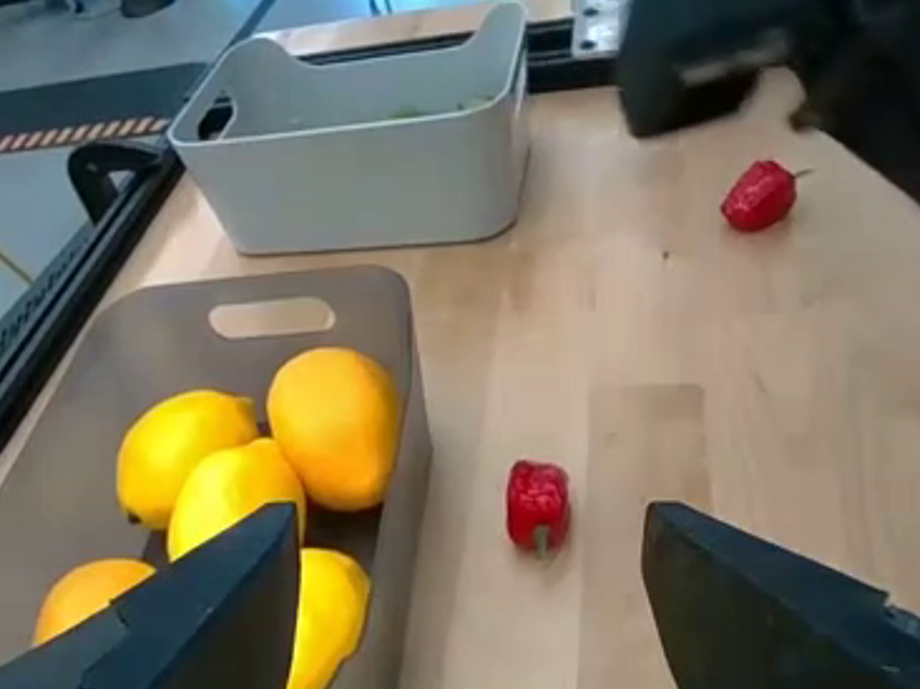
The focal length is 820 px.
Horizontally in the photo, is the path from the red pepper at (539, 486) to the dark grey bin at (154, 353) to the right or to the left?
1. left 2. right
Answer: 1. left
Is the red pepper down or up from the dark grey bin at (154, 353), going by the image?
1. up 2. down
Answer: 2. down
